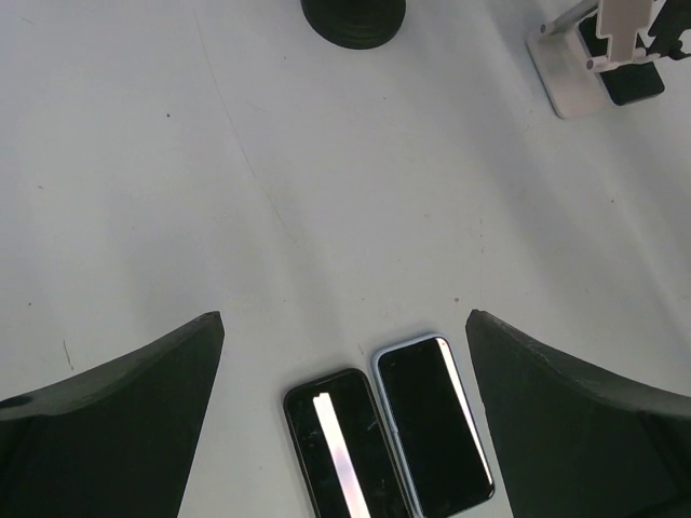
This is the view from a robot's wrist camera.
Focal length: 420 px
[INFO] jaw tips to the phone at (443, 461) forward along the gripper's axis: 16 mm.
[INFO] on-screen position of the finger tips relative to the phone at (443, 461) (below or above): Above.
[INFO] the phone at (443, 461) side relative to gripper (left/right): Right.
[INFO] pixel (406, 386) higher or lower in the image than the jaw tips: Lower.
